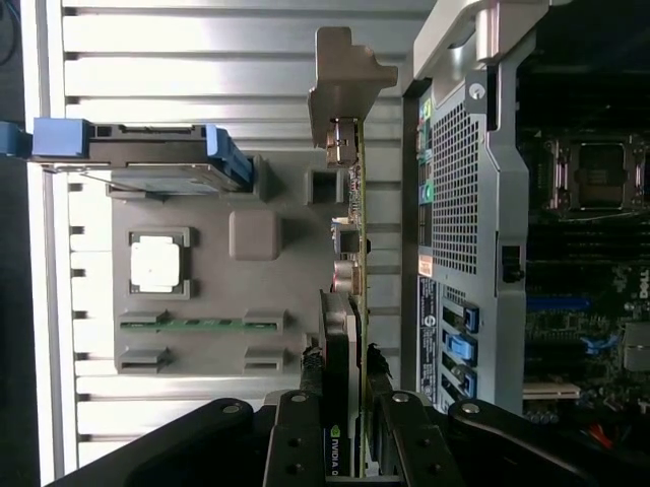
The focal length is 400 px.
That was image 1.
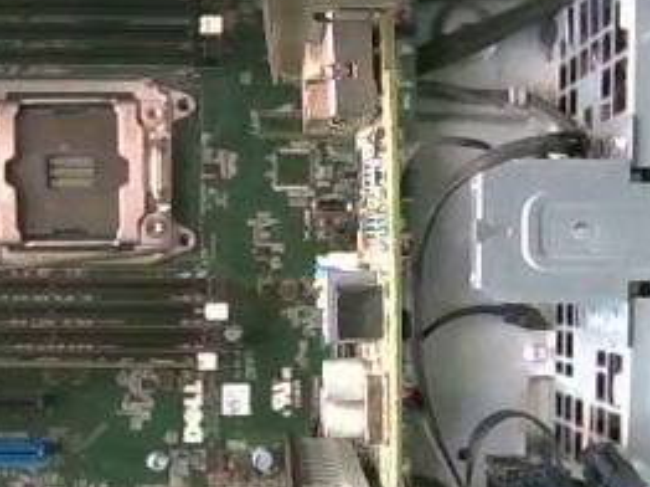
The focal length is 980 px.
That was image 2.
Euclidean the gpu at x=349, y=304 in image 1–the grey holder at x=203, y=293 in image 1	25.2 centimeters.
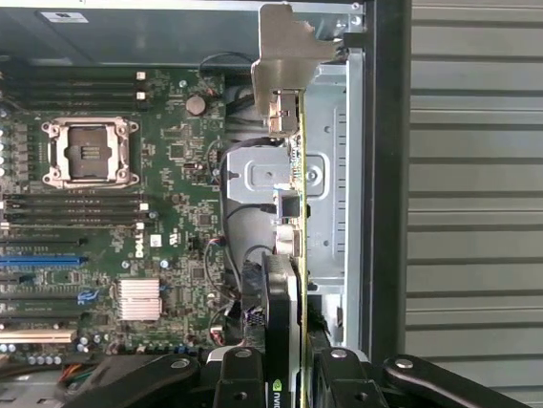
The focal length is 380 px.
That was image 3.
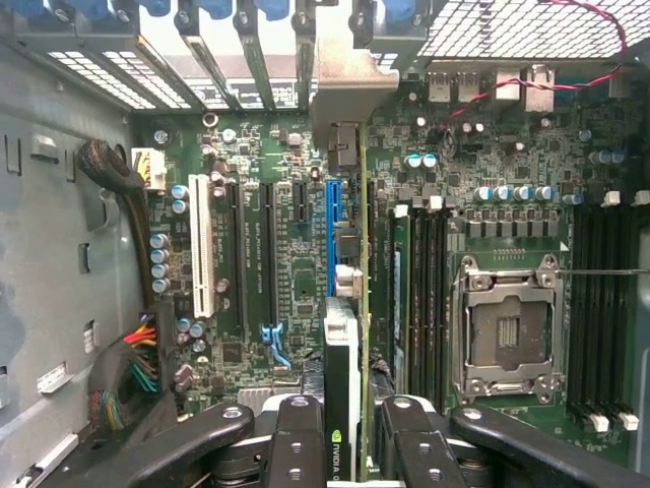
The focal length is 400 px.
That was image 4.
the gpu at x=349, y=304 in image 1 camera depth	15.1 centimeters.
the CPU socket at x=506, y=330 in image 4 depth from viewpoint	26.5 centimeters.
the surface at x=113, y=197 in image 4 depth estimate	21.1 centimeters.
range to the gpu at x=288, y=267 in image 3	14.6 centimeters.
